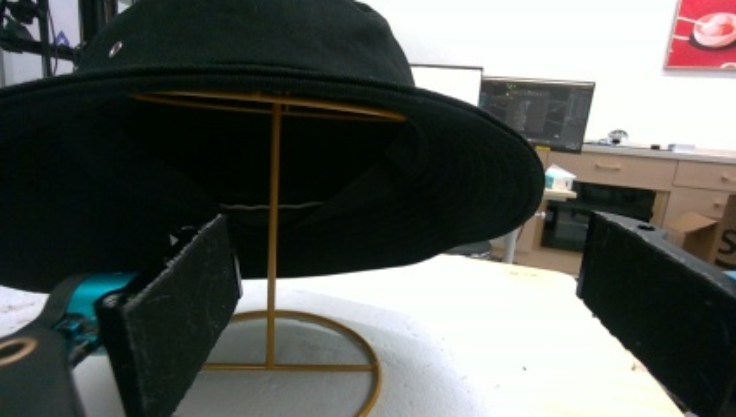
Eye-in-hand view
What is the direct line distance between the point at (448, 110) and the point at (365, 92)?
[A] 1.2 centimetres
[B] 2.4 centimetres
B
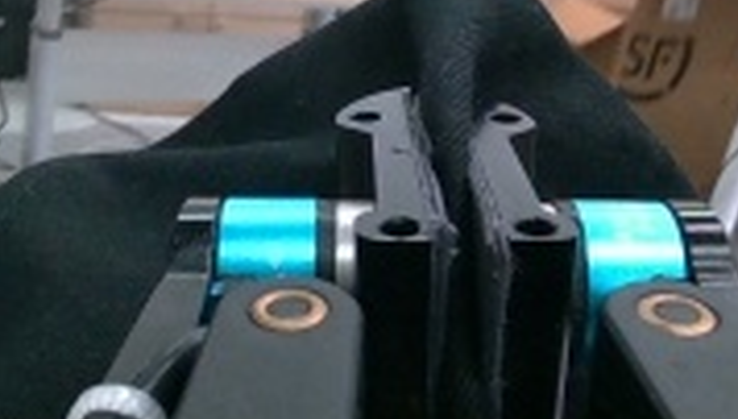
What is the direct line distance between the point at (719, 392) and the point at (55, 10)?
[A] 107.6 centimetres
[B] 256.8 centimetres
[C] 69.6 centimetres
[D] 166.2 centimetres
D
